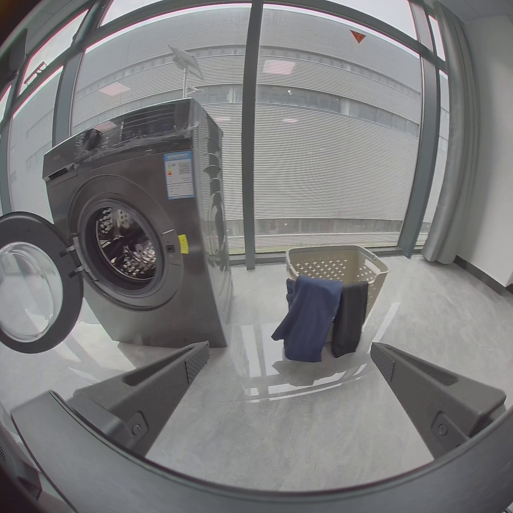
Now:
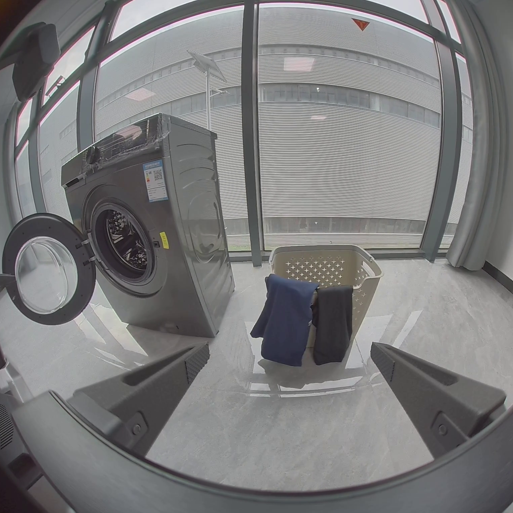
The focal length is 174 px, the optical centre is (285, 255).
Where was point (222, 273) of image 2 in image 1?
[227, 278]
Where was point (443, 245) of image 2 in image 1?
[419, 242]
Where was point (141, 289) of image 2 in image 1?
[143, 301]
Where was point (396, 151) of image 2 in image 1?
[380, 159]
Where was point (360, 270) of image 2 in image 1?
[362, 267]
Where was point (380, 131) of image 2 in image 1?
[366, 140]
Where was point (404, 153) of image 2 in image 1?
[386, 161]
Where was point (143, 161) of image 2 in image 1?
[164, 151]
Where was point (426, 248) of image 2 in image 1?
[403, 246]
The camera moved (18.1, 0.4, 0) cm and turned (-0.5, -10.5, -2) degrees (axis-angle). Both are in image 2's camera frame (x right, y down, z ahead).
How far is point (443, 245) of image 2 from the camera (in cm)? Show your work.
Same point in image 1: (419, 242)
Lens distortion: too large to triangulate
Estimated depth ≈ 137.8 cm
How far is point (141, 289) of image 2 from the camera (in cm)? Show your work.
Same point in image 1: (143, 301)
Lens distortion: too large to triangulate
Estimated depth ≈ 57.6 cm
